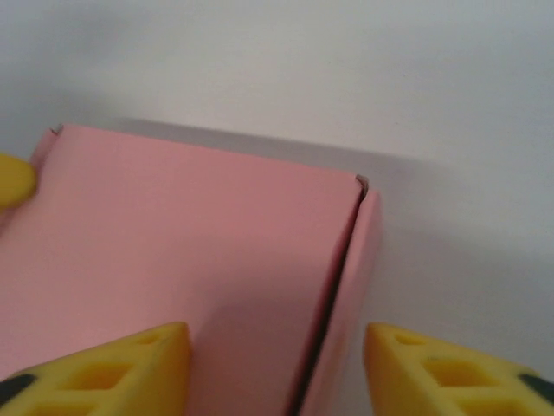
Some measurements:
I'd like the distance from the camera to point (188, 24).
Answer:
about 21.0 cm
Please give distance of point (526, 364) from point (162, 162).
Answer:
about 13.7 cm
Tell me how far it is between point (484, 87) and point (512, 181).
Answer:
about 4.0 cm
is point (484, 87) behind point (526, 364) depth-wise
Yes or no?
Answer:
yes
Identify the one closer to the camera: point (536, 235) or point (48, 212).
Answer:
point (536, 235)
